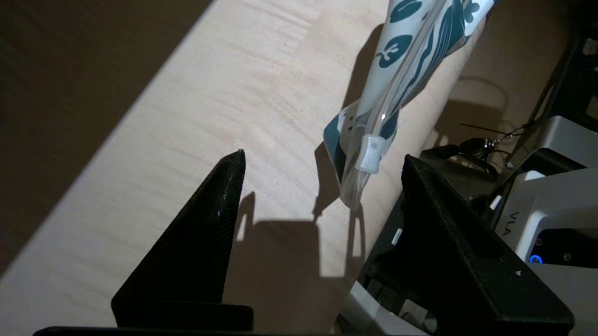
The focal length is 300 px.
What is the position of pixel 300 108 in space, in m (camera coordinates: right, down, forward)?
(0.001, -0.050, 0.238)

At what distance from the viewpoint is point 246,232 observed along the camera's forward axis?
8.46 inches

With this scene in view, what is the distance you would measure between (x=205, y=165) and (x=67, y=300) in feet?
0.403

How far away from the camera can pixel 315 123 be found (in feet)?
0.774

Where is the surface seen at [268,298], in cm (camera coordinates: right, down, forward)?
(-2.1, 8.7, 20.8)

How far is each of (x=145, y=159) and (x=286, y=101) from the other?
113mm

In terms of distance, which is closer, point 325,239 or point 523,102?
point 325,239

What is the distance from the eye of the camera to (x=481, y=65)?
3.770ft

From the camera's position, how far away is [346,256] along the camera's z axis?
221 millimetres

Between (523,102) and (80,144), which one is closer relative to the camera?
(80,144)

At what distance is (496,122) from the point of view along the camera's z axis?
43.99 inches

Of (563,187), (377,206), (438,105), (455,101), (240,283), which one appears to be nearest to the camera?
(240,283)

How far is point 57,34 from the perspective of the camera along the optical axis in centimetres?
23.4

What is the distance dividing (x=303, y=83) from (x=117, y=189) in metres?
0.157

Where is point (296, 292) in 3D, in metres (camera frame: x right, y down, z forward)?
(-0.002, 0.083, 0.211)

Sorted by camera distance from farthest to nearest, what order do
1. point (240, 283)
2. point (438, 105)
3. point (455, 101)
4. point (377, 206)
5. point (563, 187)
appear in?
1. point (455, 101)
2. point (563, 187)
3. point (438, 105)
4. point (377, 206)
5. point (240, 283)

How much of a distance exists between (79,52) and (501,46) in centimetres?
139.8

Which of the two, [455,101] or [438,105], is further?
[455,101]

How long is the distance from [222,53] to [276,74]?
46mm

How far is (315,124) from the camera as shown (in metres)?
0.236

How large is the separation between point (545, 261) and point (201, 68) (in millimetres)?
465

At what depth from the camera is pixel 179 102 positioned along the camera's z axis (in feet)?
0.757

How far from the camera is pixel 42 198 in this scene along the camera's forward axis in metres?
0.206
